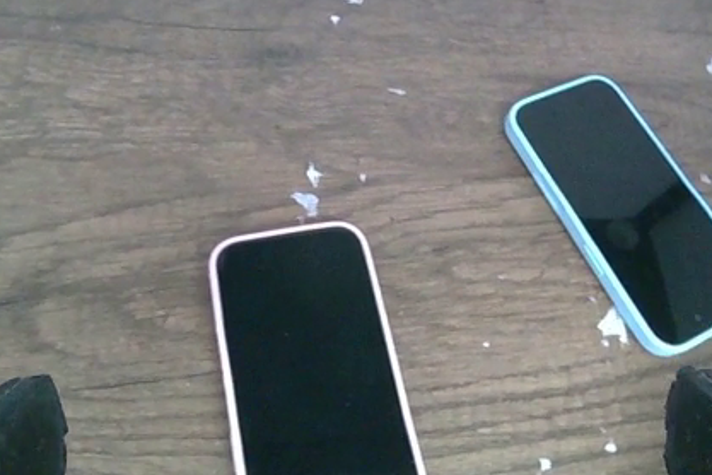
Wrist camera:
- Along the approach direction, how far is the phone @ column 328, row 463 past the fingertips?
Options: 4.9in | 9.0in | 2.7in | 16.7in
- 4.9in
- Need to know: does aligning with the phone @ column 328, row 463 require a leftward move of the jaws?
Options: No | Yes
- Yes
